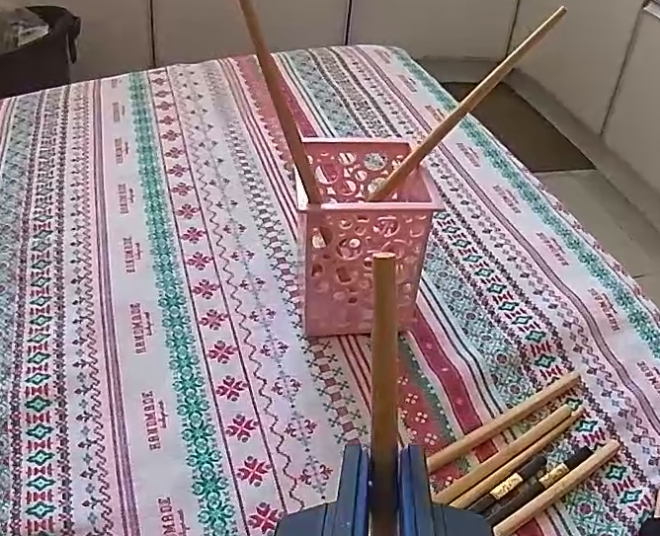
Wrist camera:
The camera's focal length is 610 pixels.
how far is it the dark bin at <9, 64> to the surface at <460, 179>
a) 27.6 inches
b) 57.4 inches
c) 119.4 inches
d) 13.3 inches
a)

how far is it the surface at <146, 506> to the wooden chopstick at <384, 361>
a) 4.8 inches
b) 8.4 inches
b)

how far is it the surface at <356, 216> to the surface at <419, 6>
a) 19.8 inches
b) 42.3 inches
b)

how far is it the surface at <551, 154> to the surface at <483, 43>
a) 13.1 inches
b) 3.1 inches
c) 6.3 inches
a)

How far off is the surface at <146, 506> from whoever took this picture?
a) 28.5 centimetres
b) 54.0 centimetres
a)

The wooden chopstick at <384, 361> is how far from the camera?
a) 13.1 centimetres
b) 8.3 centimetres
a)

